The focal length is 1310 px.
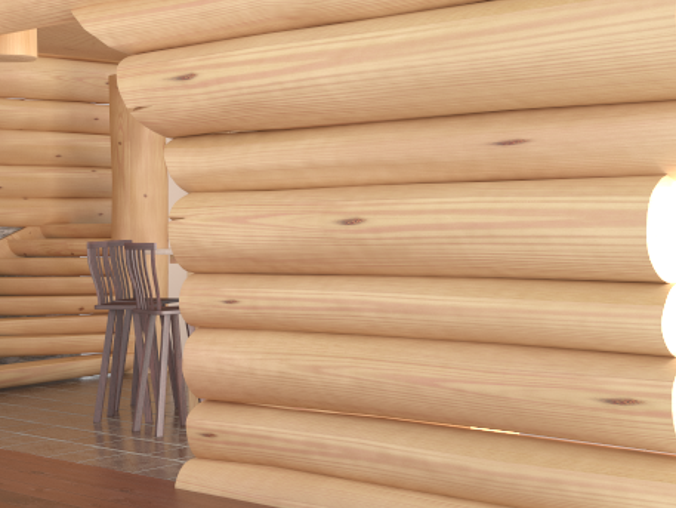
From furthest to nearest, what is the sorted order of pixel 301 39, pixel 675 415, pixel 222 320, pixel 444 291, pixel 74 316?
pixel 74 316, pixel 222 320, pixel 301 39, pixel 444 291, pixel 675 415

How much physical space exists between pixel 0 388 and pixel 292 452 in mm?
5520

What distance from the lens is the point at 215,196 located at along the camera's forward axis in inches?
284

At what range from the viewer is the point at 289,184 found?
6938mm

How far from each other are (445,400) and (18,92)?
831 cm

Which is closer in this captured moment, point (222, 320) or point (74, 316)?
point (222, 320)

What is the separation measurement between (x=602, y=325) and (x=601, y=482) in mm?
661

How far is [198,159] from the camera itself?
730cm

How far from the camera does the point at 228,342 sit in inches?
279

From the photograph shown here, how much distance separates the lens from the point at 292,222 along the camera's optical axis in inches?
264

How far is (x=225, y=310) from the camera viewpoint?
709cm

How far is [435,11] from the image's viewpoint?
20.4ft

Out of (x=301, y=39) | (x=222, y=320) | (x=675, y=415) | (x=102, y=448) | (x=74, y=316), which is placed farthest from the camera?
(x=74, y=316)

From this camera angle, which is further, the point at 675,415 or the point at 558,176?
the point at 558,176

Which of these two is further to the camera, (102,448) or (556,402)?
(102,448)

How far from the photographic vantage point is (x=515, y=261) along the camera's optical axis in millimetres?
5888

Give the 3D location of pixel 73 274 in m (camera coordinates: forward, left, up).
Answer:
(12.88, 2.62, -0.20)

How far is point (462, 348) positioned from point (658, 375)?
102 cm

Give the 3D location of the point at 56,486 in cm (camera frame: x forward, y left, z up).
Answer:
(730, 156, -129)

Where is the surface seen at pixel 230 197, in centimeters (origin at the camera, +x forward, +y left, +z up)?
(711, 59, 31)

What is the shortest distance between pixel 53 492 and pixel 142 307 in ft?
7.15

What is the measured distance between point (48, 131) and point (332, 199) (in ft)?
25.1

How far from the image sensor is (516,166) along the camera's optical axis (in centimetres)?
600
